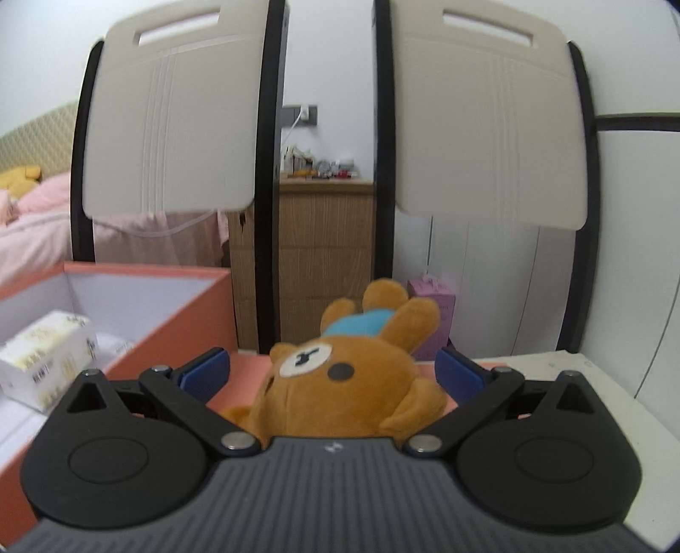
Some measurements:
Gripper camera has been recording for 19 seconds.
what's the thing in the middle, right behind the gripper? It's a brown plush bear toy.
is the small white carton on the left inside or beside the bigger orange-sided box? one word Inside
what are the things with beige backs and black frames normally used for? sitting on
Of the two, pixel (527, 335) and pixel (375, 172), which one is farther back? Pixel (527, 335)
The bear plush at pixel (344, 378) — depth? Around 155 mm
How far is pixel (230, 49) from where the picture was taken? Around 315 mm
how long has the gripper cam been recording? 19 seconds
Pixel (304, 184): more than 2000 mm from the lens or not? No
